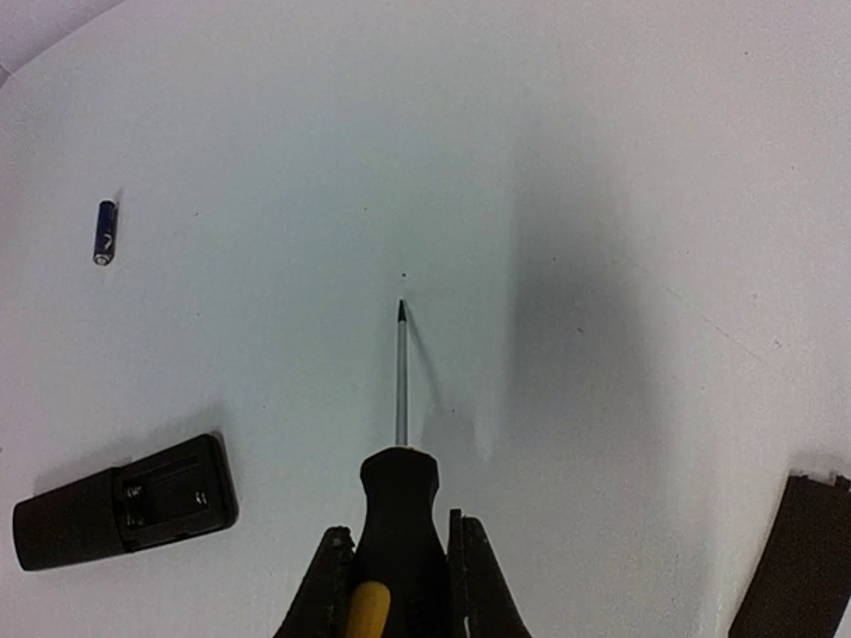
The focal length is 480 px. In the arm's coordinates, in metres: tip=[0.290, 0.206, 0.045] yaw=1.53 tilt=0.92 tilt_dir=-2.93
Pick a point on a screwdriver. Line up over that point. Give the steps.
Screwdriver: at (398, 568)
Spot straight below the gripper: (393, 548)
Gap right in the image ≈ 0.006 m
Gap up in the image ≈ -0.002 m
Image right, in the arm's axes = (cos(yaw), sin(yaw)) = (cos(1.53), sin(1.53)) = (0.041, 0.999)
Image up, in the arm's axes = (-sin(yaw), cos(yaw)) = (-0.999, 0.041)
Move = gap right × image right + gap up × image up = 0.006 × (0.041, 0.999) + (-0.002) × (-0.999, 0.041) = (0.002, 0.006) m
New position = tip + move = (0.290, 0.206) + (0.002, 0.006) = (0.292, 0.212) m
Length of the move = √(0.002² + 0.006²) = 0.006 m
Lined up before the move (within 0.02 m)? 0.006 < 0.02, so yes
